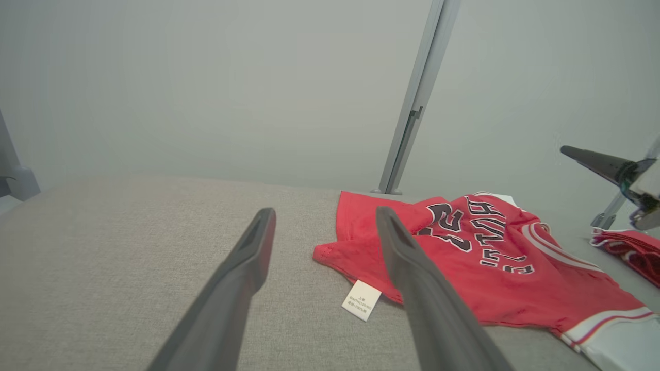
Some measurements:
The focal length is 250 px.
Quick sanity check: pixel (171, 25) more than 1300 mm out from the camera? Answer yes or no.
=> No
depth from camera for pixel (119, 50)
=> 511 mm
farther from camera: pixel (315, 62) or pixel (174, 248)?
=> Pixel (315, 62)
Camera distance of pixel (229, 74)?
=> 577 mm
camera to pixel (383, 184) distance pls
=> 796 mm
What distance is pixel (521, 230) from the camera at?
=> 398 mm
